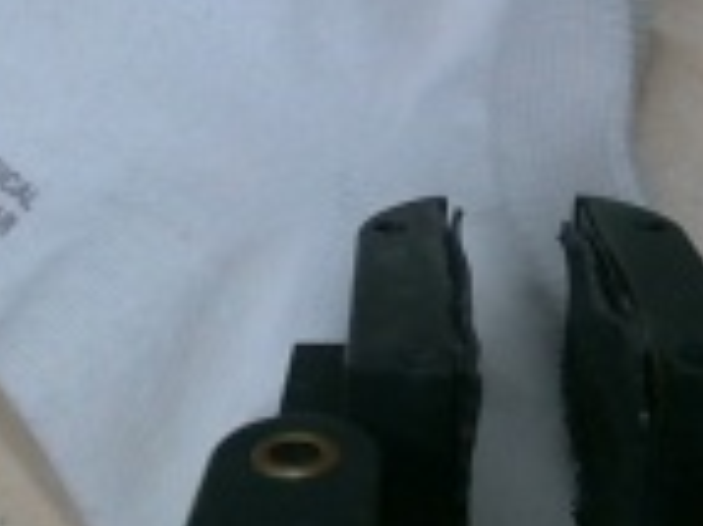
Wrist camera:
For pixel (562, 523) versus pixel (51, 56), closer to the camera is pixel (562, 523).
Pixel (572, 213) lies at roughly 0.101 m from the camera.
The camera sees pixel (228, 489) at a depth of 0.067 m.
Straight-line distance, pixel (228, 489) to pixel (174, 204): 0.052 m.
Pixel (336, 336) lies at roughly 0.099 m from the camera.
